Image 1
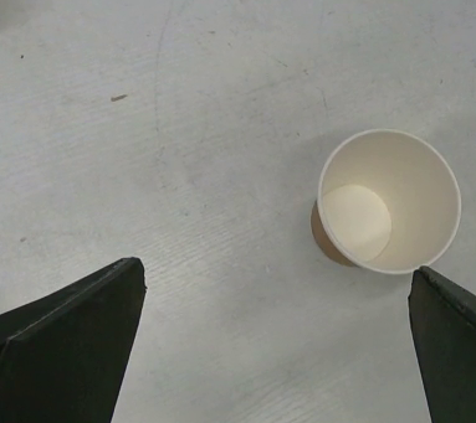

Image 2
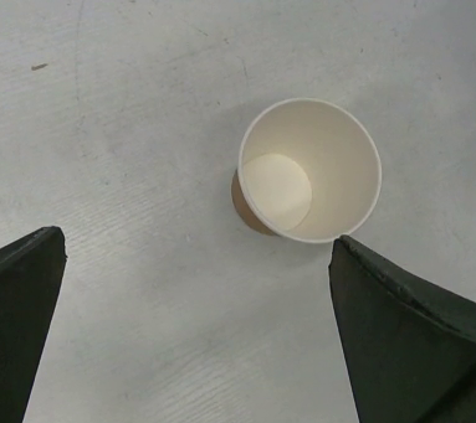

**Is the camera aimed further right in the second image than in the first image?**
yes

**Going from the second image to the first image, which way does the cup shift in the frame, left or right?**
right

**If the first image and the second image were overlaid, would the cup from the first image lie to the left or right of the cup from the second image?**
right

